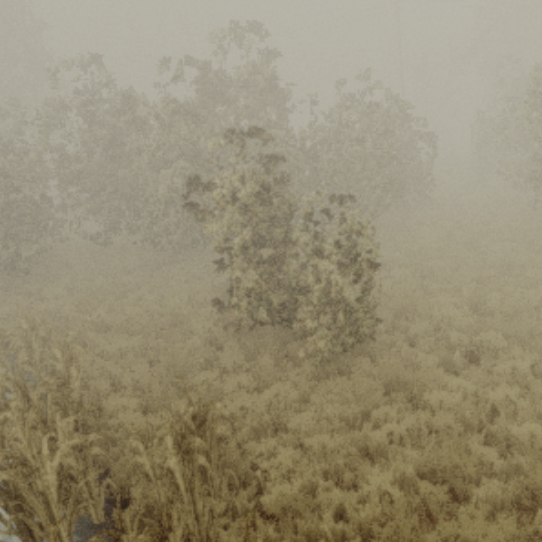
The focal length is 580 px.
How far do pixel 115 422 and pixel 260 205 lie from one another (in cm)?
501

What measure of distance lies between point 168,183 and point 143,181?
1543 mm

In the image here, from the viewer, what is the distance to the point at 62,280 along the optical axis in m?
18.7

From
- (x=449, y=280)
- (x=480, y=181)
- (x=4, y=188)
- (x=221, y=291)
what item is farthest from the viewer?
(x=480, y=181)

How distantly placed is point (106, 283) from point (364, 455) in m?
12.1

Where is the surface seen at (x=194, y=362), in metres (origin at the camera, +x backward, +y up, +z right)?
(-11.53, -1.70, -1.37)

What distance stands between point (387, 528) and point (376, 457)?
6.97ft

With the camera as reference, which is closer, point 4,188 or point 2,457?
point 2,457

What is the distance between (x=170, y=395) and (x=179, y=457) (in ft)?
11.0

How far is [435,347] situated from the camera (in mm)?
10824

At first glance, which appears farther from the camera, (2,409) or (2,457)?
(2,409)

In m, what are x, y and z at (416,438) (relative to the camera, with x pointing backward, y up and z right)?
(-8.55, -2.47, 2.20)

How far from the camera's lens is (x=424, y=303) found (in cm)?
1232

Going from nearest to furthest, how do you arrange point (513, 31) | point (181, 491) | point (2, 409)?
point (181, 491), point (2, 409), point (513, 31)

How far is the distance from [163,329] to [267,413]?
6.10 meters

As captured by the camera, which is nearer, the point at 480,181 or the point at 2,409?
the point at 2,409

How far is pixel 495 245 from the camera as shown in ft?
53.5

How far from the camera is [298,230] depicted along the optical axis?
1137 cm

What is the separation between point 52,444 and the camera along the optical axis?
811 cm

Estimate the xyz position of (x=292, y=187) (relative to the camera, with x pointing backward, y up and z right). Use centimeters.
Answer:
(-1981, 289, 85)

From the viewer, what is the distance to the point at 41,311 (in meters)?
15.7
